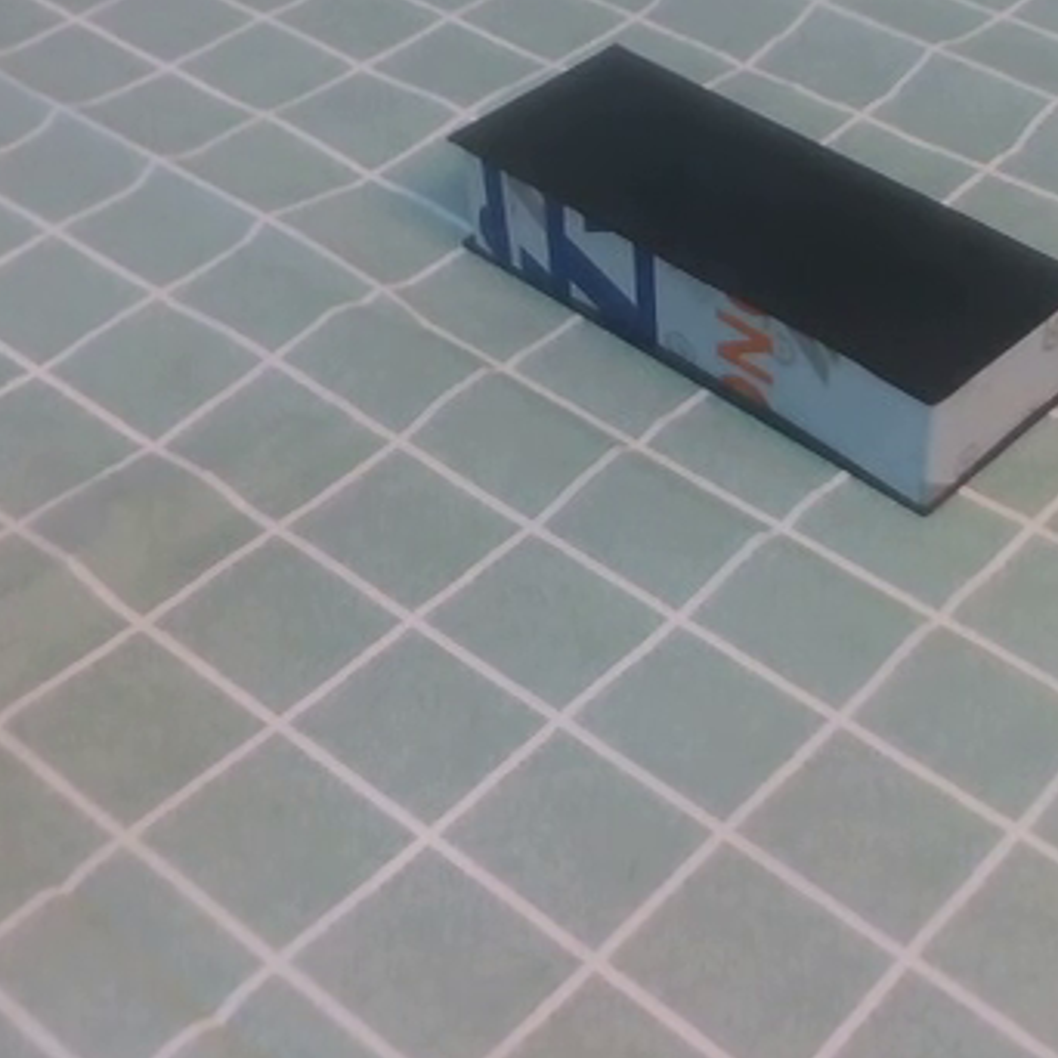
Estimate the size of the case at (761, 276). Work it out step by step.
Actual size: about 18.7 cm
Edges: (460, 130), (1044, 414)
Size in pixels = sqrt((1044 - 460)^2 + (414 - 130)^2) = 649 px
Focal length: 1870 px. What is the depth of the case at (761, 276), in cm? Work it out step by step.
Depth = focal length * actual size / size in pixels = 1870 * 18.7 / 649 = 53.9 cm
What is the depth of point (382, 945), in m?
0.398
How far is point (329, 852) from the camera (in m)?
0.415
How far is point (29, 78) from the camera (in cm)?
64.9
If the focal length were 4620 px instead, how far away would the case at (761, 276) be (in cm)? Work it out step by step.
Depth = focal length * actual size / size in pixels = 4620 * 18.7 / 649 = 133.1 cm
